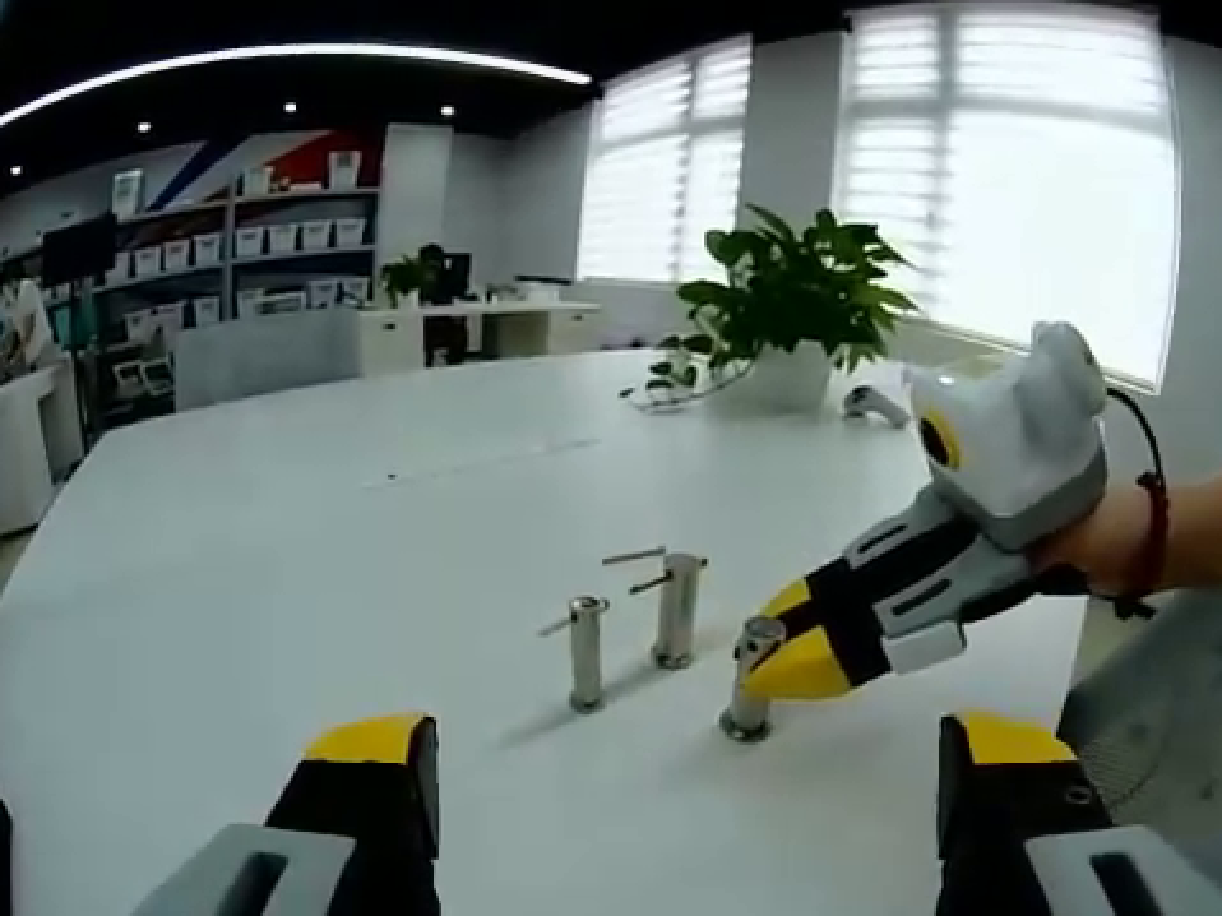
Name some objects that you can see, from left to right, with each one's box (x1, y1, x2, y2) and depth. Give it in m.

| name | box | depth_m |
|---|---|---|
| white storage bin | [268, 222, 298, 255] | 3.525 |
| white storage bin | [301, 219, 332, 250] | 3.747 |
| white storage bin | [329, 151, 362, 189] | 3.656 |
| green potted plant | [380, 245, 441, 306] | 2.938 |
| white window blind | [577, 38, 750, 283] | 3.359 |
| green potted plant | [645, 204, 918, 411] | 0.840 |

